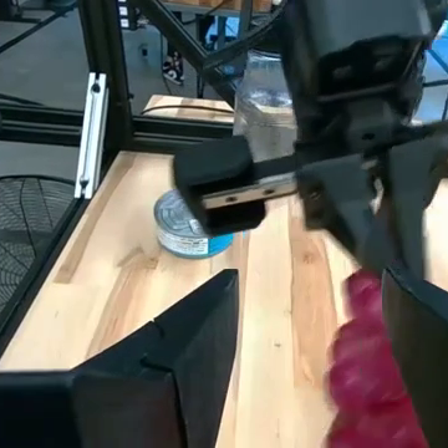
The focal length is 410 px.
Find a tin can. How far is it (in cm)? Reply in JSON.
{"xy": [184, 240], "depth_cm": 40.2}
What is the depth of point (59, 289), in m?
0.368
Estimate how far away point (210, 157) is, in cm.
18.9
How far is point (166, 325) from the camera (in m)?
0.072
